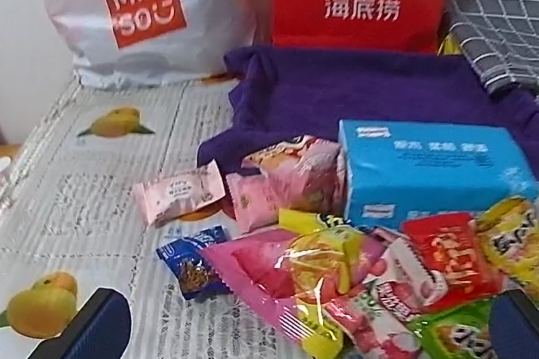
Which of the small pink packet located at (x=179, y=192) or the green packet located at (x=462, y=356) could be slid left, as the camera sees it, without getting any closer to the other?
the small pink packet

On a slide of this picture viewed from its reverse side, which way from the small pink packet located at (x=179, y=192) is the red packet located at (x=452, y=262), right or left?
left

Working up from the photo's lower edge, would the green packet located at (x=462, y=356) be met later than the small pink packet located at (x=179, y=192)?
no

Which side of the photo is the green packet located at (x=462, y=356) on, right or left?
right

